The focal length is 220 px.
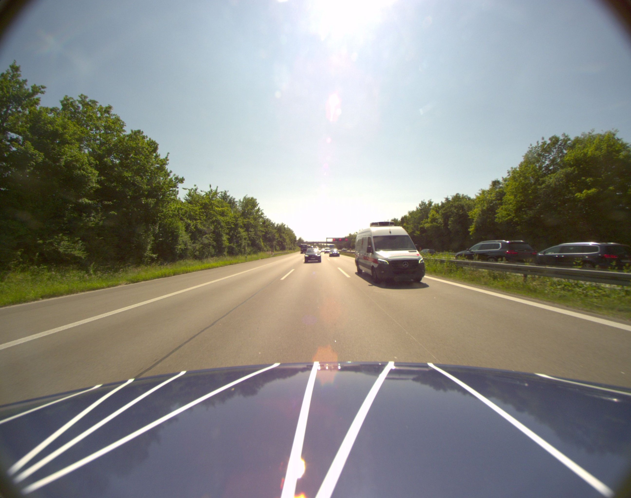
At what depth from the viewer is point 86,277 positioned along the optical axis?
12435 mm

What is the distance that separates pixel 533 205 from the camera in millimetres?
28229

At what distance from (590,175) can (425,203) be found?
37842mm

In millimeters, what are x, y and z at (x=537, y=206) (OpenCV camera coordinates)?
(30720, -6275, 30810)

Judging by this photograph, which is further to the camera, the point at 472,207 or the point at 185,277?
the point at 472,207

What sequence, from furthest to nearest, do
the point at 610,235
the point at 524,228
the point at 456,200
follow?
1. the point at 456,200
2. the point at 524,228
3. the point at 610,235

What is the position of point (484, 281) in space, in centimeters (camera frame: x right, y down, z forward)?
(673, 122, 890)

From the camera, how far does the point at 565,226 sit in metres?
26.5

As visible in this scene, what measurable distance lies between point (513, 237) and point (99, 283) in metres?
47.4

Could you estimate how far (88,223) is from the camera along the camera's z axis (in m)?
13.7

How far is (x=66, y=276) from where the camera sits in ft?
39.5

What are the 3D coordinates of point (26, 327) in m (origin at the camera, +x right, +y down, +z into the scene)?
(-7.10, 1.86, 5.43)

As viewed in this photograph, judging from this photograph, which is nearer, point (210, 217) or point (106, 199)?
point (106, 199)

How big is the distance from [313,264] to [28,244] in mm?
18671

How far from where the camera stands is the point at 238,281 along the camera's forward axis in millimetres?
12090

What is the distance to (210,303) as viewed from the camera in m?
7.32

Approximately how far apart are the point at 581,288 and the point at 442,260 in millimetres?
6905

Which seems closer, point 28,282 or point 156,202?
point 28,282

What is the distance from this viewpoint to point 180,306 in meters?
6.94

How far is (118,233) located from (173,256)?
5.95 meters

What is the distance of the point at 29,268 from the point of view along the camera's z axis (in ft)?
36.0

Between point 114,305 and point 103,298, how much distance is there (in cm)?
199

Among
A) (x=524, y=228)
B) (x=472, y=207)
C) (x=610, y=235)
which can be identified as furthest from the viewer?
(x=472, y=207)
